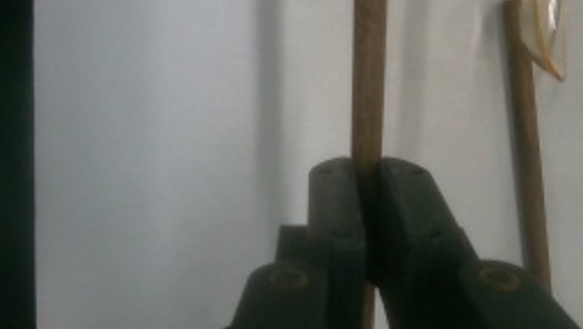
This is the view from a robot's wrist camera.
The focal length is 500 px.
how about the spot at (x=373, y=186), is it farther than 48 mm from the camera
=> yes
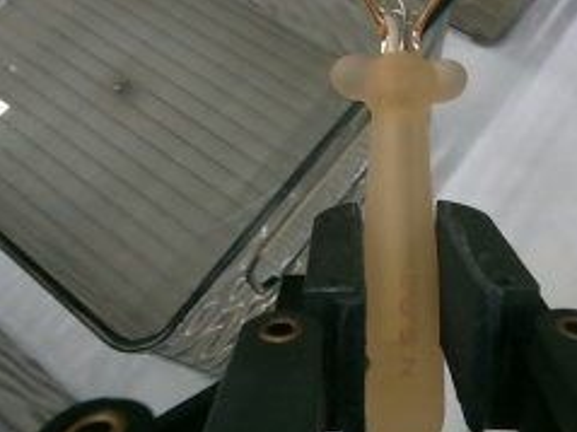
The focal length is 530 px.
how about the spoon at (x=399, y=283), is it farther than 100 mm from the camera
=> no
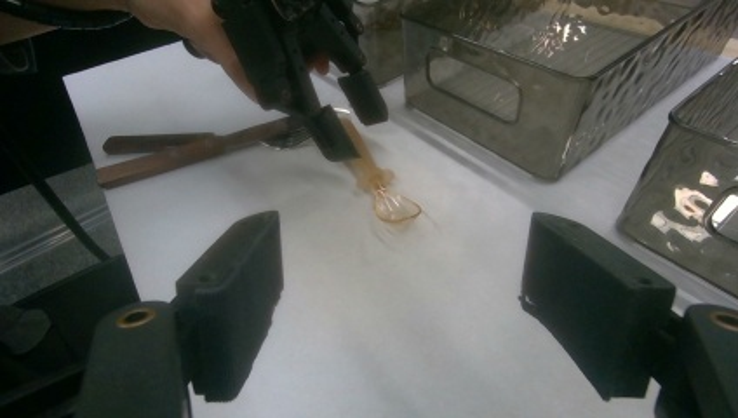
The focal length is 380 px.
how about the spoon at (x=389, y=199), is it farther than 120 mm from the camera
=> yes
